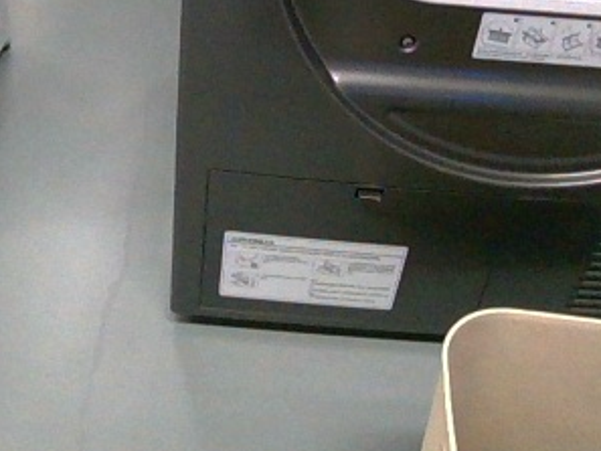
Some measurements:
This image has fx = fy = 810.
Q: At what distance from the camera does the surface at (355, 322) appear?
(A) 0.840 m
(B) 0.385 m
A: (A) 0.840 m
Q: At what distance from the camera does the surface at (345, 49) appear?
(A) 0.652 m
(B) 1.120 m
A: (A) 0.652 m
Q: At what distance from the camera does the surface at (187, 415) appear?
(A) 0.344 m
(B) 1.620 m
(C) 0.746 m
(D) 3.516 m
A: (C) 0.746 m
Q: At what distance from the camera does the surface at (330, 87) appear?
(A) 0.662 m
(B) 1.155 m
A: (A) 0.662 m
